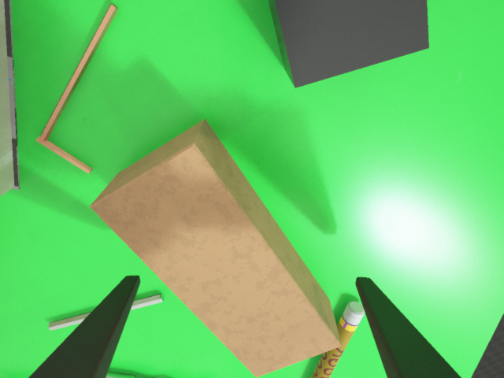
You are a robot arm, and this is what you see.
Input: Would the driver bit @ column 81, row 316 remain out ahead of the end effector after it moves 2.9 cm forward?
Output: nope
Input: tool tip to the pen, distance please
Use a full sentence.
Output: Right now, the pen is 8.2 cm from the gripper tips.
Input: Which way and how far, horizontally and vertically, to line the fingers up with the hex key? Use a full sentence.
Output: In the wrist camera view, aligning the jaws with the hex key takes a move of 7.5 cm left and 8.9 cm up.
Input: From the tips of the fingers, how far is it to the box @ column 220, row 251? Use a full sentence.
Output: The distance from the fingertips to the box @ column 220, row 251 is 3.1 cm.
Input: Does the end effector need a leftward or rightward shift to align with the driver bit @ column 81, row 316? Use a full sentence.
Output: For alignment with the driver bit @ column 81, row 316, the direction of travel is left.
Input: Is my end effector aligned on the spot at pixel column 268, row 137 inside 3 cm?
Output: nope
